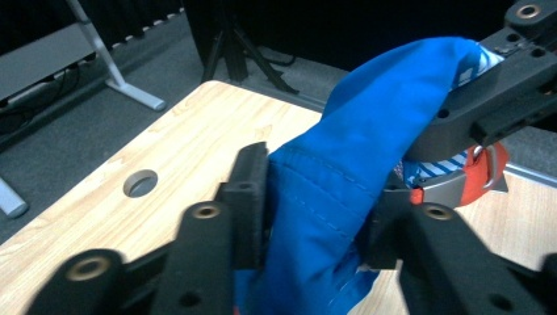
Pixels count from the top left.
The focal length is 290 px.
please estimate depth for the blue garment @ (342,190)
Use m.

0.076 m

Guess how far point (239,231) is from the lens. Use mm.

76 mm

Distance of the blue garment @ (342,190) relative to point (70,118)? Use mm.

1827 mm

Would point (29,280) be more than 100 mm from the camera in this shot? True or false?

true

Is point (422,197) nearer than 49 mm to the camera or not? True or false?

false

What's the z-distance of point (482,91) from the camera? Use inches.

2.9 in

